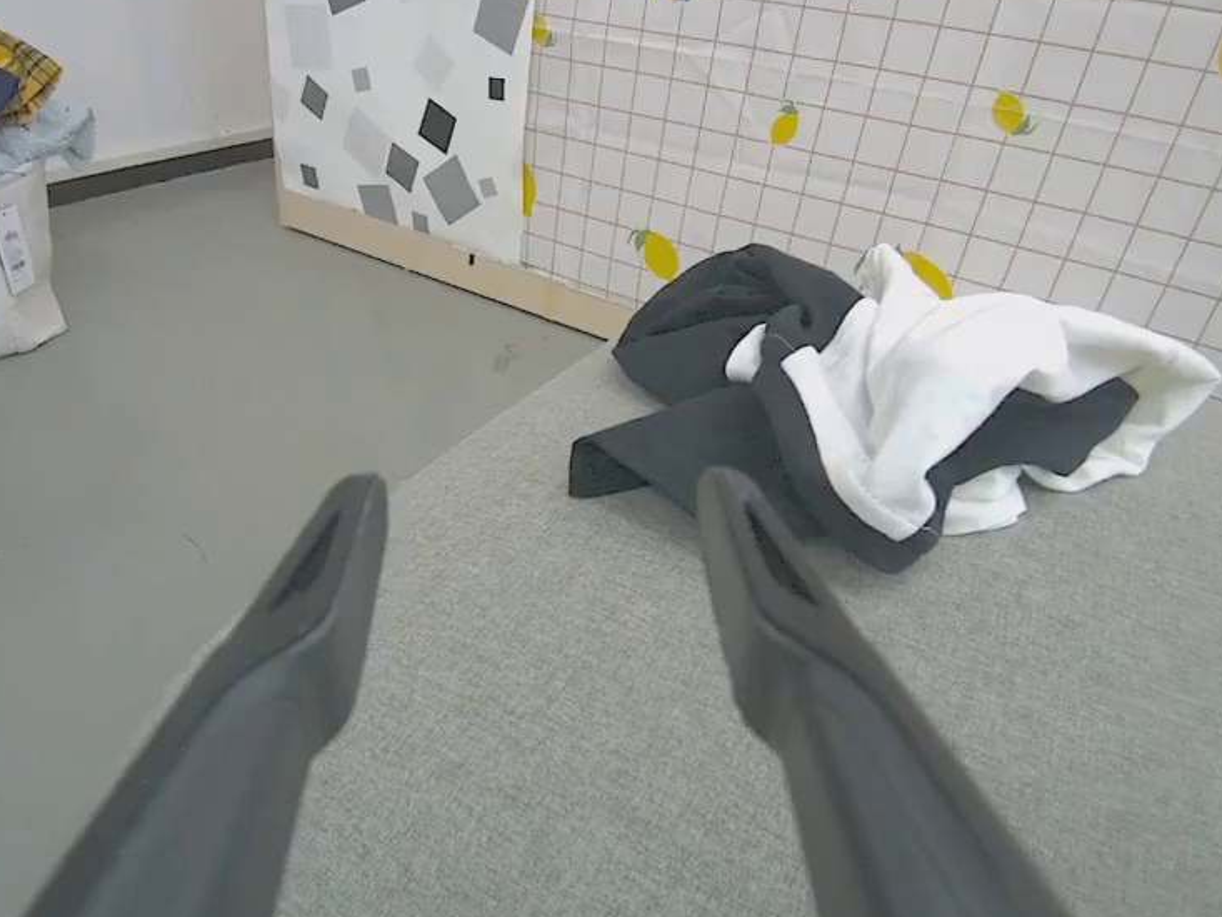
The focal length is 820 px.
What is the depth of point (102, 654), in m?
0.751
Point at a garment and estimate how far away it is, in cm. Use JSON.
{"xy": [892, 397], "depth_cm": 29.0}
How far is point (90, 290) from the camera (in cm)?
138.4
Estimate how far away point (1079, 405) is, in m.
0.335
